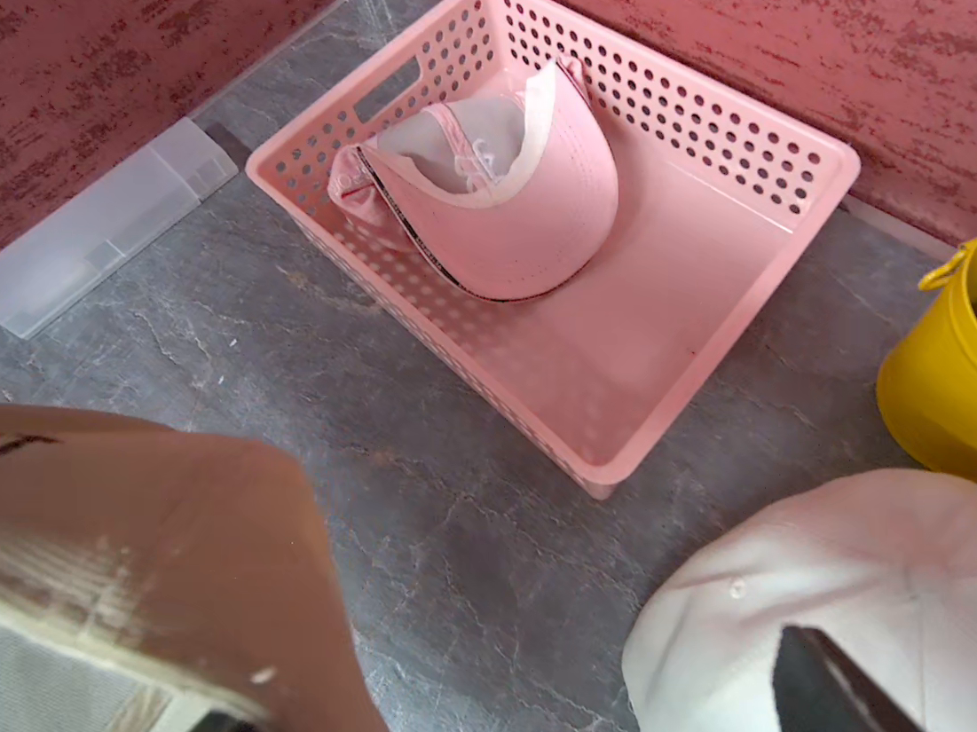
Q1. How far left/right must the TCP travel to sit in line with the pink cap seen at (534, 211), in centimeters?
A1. 1.1cm left.

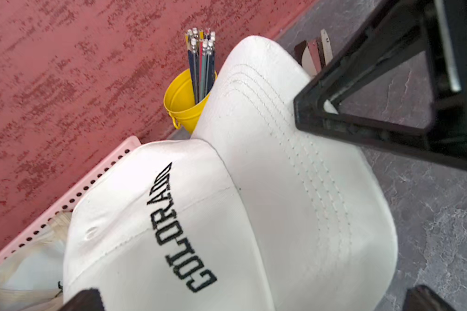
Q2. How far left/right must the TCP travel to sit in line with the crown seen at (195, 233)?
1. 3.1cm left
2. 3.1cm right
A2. 1.

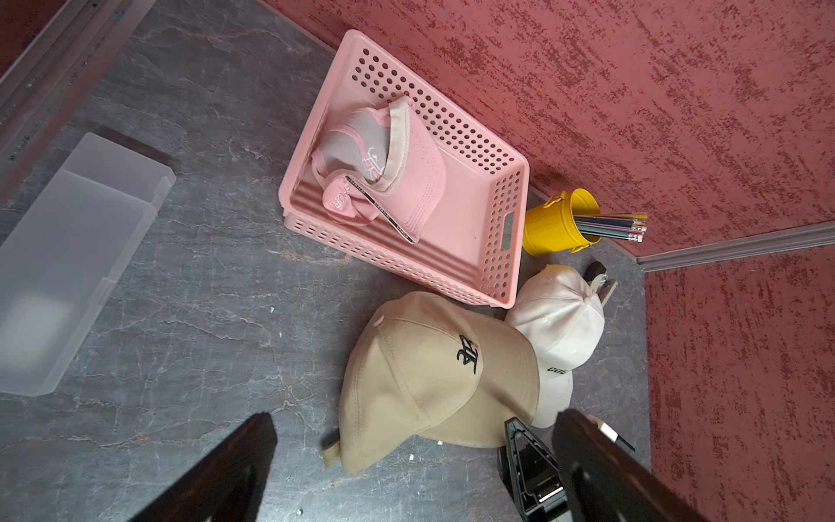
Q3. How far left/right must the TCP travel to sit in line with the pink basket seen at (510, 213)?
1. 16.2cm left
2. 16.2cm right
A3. 2.

